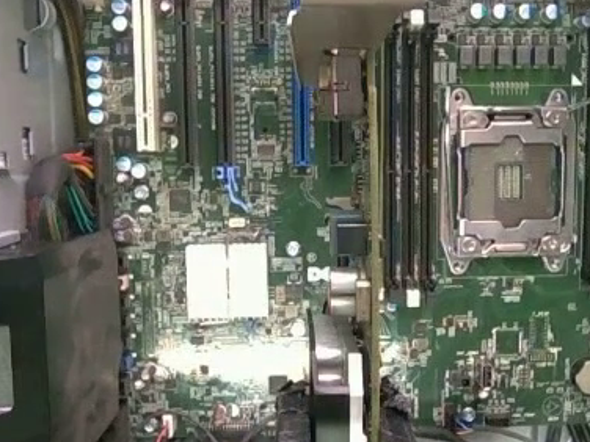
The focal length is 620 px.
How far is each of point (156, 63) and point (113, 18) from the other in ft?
0.11

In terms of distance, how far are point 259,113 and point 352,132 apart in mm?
51

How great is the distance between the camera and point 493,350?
0.35 m

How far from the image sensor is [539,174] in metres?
0.34

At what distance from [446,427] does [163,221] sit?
198mm

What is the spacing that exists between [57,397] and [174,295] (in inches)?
4.27

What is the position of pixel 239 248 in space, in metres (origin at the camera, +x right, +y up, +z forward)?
(-0.030, -0.015, 0.340)

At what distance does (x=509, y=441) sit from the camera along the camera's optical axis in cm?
36.3

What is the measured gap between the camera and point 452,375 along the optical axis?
353 millimetres

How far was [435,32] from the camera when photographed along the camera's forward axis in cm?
32.3

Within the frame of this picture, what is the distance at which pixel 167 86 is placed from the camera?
0.33 m

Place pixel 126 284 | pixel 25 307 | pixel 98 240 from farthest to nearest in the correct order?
pixel 126 284 → pixel 98 240 → pixel 25 307

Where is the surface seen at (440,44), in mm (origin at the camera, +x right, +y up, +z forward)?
(79, 96, 335)

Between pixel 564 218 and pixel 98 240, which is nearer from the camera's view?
pixel 98 240

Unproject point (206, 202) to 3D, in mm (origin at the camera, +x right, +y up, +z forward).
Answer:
(-48, 10, 341)

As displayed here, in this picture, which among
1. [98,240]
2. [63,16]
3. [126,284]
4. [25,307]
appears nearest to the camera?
[25,307]

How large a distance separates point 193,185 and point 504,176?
17.2 centimetres

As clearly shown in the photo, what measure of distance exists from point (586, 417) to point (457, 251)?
0.424ft

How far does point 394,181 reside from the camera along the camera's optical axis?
34.0cm

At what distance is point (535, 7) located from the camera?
334 millimetres

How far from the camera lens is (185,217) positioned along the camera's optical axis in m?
0.34

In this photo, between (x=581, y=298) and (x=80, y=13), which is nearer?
(x=80, y=13)

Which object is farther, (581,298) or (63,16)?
(581,298)
